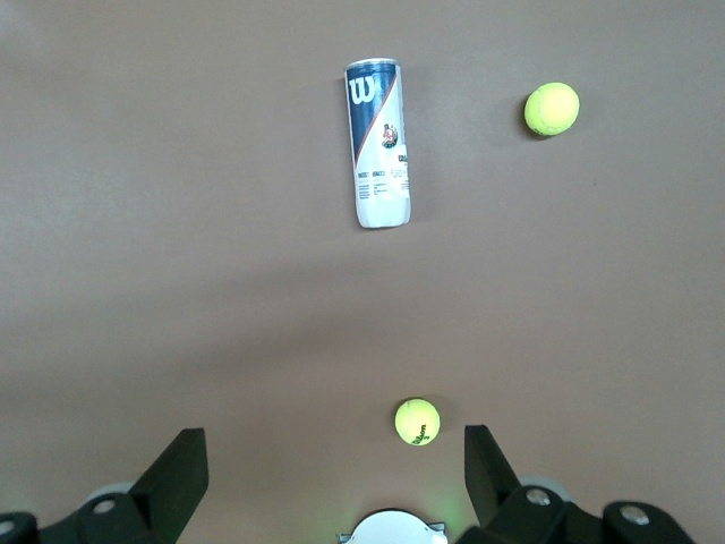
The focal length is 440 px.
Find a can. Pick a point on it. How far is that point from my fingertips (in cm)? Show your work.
Where the fingertips would meet: at (336, 433), depth ~ 16.4 cm
Can: at (374, 82), depth ~ 54.3 cm
Ahead = object depth - fingertip depth = 54.3 - 16.4 = 37.9 cm
Right of the fingertips ~ 2.2 cm
Down from the fingertips ~ -29.8 cm
Distance = sqrt(ahead**2 + right**2 + down**2) = sqrt(37.9**2 + 2.2**2 + (-29.8)**2) = 48.3 cm
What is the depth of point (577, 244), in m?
0.642
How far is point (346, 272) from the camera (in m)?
0.664
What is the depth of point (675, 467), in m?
0.708
